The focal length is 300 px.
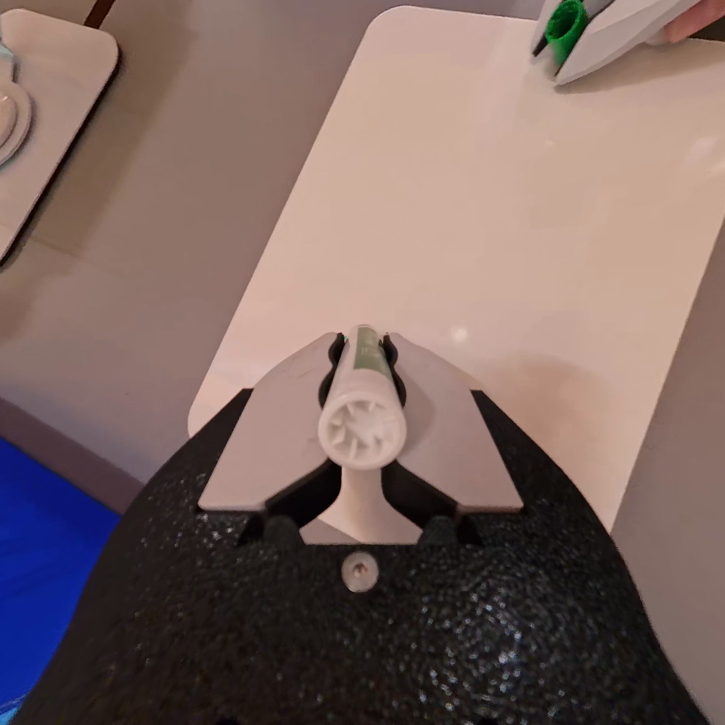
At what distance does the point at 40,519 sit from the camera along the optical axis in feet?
0.53

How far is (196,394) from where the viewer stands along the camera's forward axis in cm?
19.3

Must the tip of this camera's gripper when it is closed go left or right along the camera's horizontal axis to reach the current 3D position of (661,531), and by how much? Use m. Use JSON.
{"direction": "right", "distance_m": 0.137}

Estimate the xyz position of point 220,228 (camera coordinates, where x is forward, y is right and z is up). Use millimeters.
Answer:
(209, -98, 92)

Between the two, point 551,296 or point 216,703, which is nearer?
point 216,703

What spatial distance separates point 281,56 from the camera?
0.22m

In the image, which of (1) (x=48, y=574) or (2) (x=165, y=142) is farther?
(2) (x=165, y=142)

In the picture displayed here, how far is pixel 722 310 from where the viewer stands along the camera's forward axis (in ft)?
0.48

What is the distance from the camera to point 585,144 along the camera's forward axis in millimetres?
171

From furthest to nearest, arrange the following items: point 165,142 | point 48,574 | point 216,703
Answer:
point 165,142 → point 48,574 → point 216,703

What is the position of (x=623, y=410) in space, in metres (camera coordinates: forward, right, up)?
(0.149, 0.128, -0.023)

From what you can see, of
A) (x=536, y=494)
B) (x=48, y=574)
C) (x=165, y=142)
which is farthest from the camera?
(x=165, y=142)

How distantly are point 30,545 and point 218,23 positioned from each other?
366mm

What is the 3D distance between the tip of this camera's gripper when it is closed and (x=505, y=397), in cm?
8.2

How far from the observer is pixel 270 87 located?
0.22 meters

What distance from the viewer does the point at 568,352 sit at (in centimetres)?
15.7

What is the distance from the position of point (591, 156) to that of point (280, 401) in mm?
212

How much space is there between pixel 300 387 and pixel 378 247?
12.3 cm

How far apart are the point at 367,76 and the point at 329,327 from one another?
0.17 m

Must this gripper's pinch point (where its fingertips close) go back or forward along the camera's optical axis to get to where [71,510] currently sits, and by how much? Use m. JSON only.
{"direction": "forward", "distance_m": 0.034}

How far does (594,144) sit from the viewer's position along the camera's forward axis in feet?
0.56

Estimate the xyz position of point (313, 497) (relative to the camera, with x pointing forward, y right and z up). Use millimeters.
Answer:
(70, -11, -31)

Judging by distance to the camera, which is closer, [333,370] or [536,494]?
[536,494]

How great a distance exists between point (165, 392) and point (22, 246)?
18.6 cm

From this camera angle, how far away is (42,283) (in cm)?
23.3

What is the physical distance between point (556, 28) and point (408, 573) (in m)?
0.26

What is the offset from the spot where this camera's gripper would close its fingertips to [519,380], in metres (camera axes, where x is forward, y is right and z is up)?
(0.016, 0.083, -0.020)
